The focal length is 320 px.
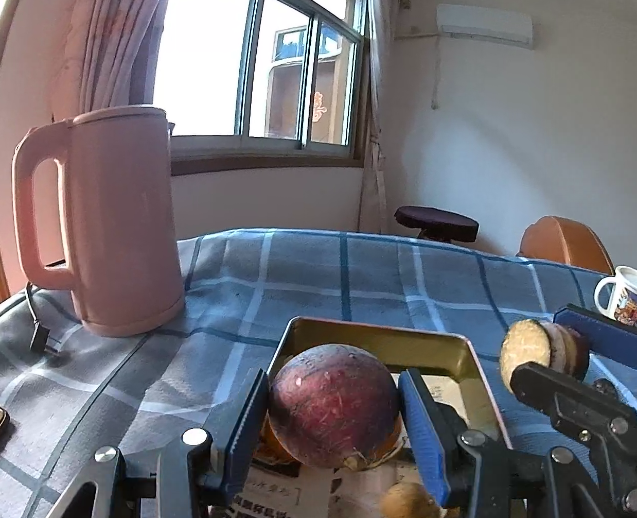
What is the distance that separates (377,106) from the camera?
2.229 metres

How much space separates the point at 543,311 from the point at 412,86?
2.547 meters

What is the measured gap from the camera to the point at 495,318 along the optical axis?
1.172ft

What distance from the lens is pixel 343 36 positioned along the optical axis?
1915mm

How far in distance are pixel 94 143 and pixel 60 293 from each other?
0.655 feet

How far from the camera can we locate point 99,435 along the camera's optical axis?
0.503ft

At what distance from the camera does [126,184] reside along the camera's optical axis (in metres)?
0.258

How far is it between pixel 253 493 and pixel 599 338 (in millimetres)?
195

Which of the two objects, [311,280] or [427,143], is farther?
[427,143]

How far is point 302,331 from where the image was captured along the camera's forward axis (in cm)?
25.5

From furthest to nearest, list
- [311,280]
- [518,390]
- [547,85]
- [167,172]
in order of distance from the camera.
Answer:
[547,85] > [311,280] > [167,172] > [518,390]

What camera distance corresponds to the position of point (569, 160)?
180.2 cm

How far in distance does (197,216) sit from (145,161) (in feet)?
3.329

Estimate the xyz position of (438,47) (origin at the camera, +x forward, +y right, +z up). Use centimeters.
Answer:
(211.1, 97.6, 183.8)

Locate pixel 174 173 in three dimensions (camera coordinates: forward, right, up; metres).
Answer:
(1.076, -0.541, 0.331)

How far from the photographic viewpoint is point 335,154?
216.3cm

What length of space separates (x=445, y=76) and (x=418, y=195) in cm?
109.4

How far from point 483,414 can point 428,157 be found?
261.0cm

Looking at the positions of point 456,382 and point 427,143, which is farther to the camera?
point 427,143

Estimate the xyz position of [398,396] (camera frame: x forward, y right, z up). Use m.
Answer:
(0.106, 0.029, -0.050)

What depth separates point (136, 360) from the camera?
24.2 centimetres

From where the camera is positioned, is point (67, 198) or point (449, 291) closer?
point (67, 198)

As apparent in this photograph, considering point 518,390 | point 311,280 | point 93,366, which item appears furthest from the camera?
point 311,280
